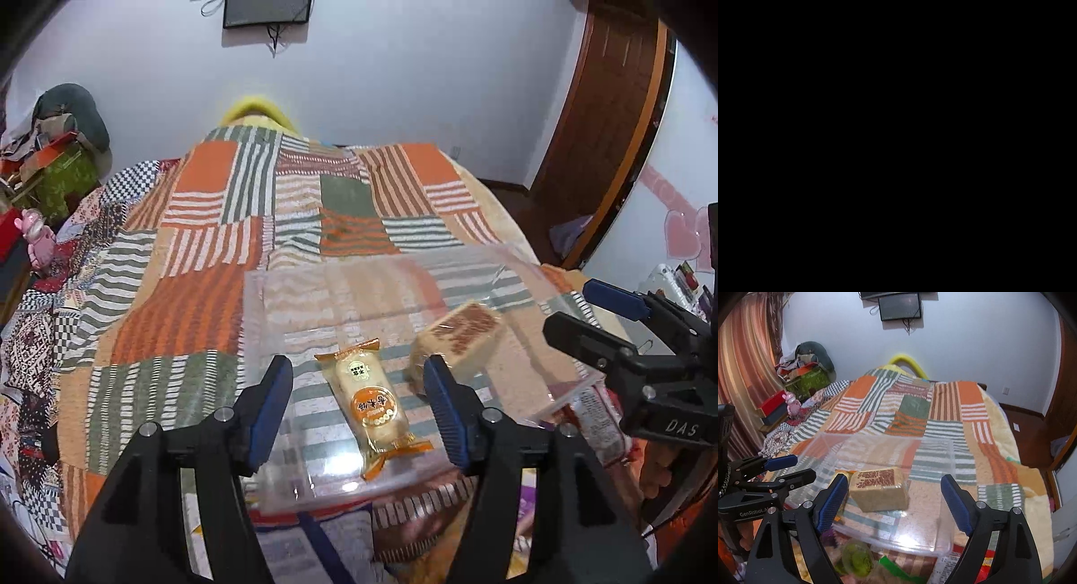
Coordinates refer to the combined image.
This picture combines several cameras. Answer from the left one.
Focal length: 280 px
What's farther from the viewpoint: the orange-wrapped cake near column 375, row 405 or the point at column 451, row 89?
The point at column 451, row 89 is more distant.
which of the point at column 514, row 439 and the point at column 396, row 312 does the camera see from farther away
Farther: the point at column 396, row 312
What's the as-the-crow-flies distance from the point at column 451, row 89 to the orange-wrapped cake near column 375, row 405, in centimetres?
Approximately 176.8 cm.
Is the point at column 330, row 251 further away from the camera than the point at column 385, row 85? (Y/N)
N.
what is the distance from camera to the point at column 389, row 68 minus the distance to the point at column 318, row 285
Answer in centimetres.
81.4 cm behind.
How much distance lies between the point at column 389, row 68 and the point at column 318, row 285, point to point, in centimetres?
Approximately 144.9 cm.
